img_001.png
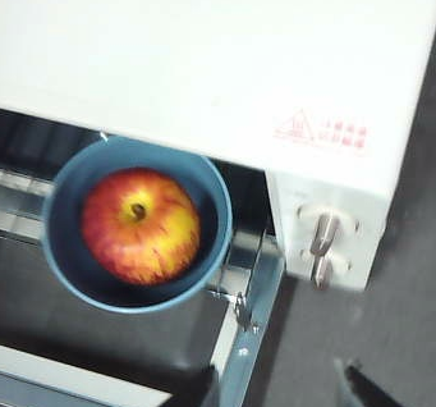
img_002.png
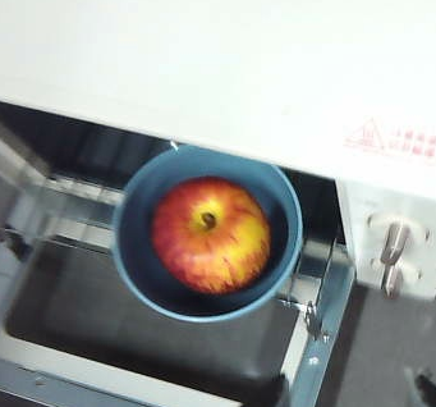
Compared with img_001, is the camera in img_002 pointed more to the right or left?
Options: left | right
left
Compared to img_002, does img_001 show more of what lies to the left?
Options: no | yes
no
